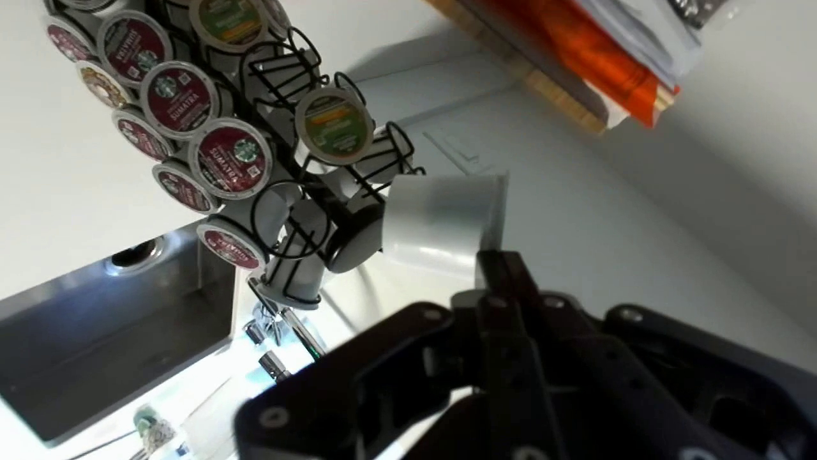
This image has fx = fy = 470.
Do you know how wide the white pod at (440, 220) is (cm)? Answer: 4.7cm or so.
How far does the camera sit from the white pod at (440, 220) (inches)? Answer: I'd estimate 6.9in.
